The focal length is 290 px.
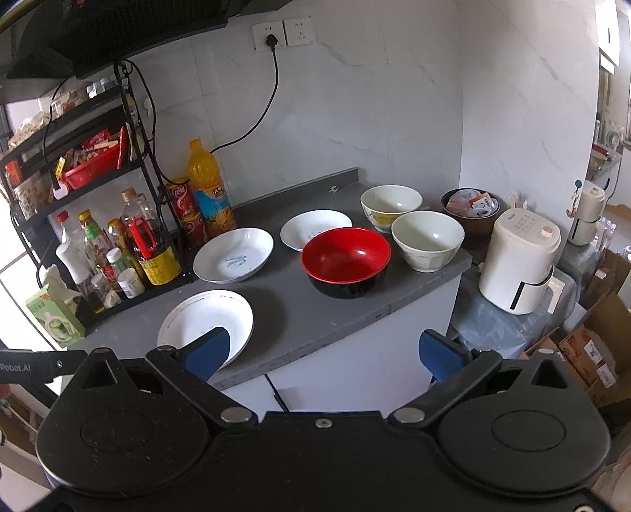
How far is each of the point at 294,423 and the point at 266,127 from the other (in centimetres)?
81.2

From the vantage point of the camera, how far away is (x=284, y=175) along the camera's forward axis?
2.773 feet

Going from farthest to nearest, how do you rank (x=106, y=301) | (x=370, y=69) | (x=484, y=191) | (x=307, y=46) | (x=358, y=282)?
1. (x=484, y=191)
2. (x=370, y=69)
3. (x=307, y=46)
4. (x=106, y=301)
5. (x=358, y=282)

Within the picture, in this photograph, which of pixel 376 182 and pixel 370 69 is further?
pixel 376 182

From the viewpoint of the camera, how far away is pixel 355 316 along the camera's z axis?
0.512 m

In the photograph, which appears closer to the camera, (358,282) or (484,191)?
(358,282)

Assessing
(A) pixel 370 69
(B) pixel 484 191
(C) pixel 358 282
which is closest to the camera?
(C) pixel 358 282

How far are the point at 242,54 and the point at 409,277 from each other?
0.687 meters

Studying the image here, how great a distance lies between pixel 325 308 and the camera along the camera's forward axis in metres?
0.537

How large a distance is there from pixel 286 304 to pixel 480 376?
0.505 meters

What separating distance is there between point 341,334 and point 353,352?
82 mm

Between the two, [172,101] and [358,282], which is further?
[172,101]

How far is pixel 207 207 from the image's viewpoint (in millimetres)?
703

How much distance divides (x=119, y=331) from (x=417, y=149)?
3.639 feet

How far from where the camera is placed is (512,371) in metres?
0.072

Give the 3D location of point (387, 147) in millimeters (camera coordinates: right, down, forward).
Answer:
(218, -387, 949)

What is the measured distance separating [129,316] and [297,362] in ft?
1.408

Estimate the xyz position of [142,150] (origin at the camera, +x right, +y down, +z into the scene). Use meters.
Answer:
(-0.428, -0.257, 0.557)

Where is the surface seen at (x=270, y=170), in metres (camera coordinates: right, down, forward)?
(-0.158, -0.260, 0.817)

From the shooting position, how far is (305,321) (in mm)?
519

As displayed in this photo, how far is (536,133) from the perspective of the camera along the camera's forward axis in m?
0.748

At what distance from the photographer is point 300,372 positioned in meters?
0.523

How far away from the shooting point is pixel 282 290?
588 millimetres
